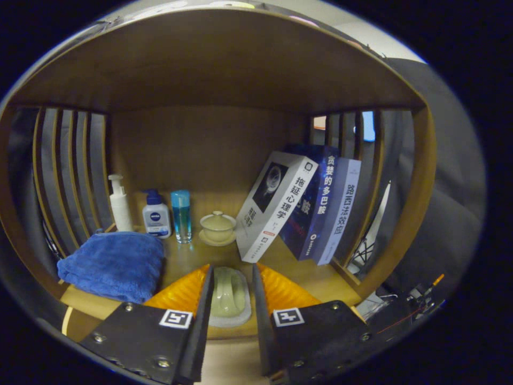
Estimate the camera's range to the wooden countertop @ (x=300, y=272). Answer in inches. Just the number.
11.8
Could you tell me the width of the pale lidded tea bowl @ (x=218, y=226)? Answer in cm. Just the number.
7.1
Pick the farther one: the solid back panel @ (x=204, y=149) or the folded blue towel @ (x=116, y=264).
solid back panel
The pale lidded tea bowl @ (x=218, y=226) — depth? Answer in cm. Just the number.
36.2
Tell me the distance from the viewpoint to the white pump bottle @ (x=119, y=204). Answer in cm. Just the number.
34.5
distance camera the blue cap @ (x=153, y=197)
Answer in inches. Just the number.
14.2
